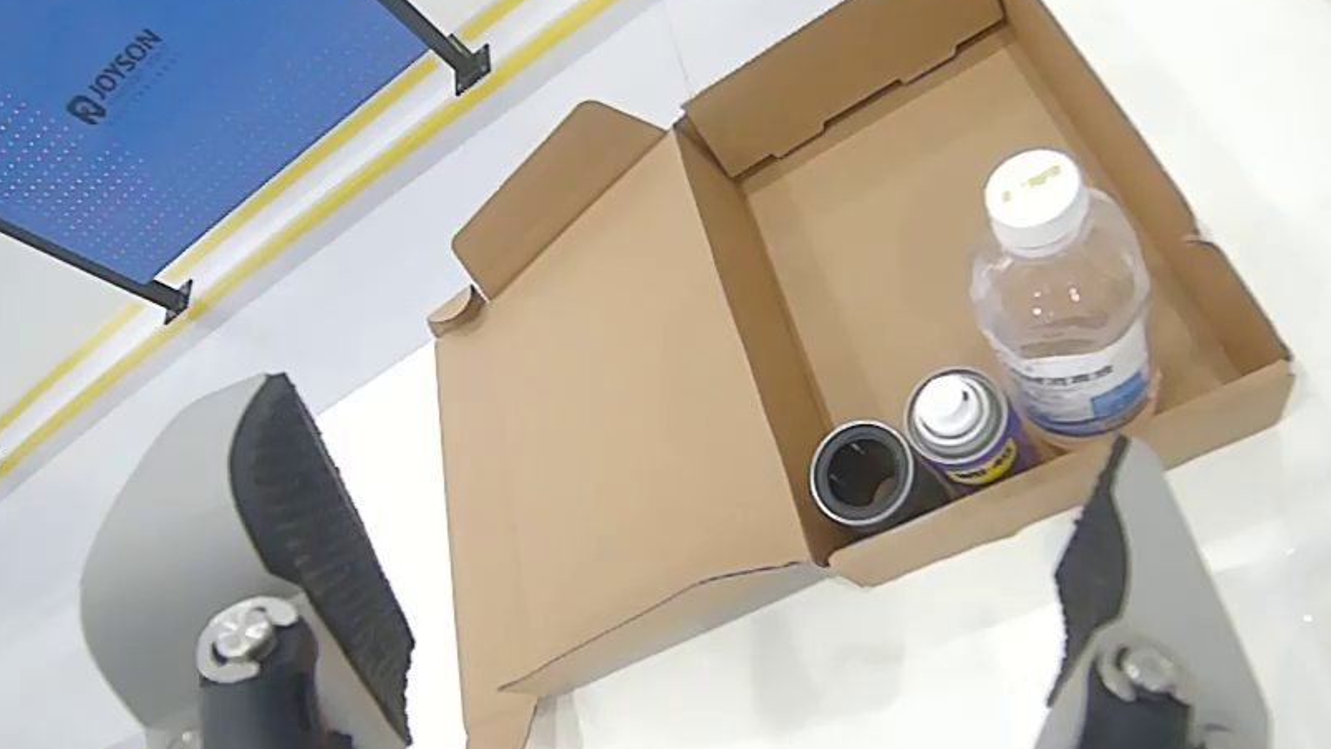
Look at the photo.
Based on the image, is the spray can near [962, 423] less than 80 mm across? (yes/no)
Yes

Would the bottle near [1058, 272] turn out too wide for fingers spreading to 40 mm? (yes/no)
Yes

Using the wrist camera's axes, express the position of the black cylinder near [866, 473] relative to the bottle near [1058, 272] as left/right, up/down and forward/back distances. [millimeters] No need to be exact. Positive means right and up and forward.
(-48, -76, 109)

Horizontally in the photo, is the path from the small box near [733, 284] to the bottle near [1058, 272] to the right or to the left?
right

